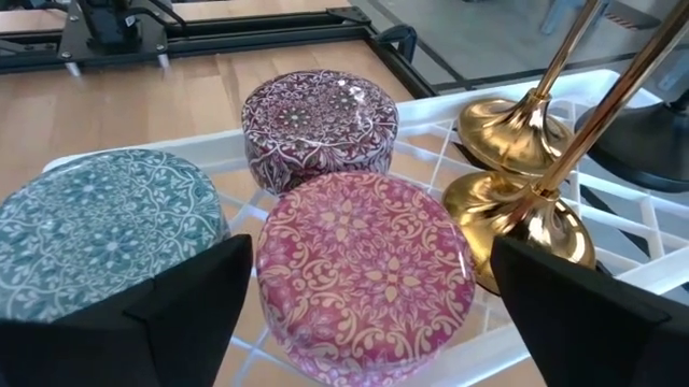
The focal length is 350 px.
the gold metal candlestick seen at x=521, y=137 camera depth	17.9 cm
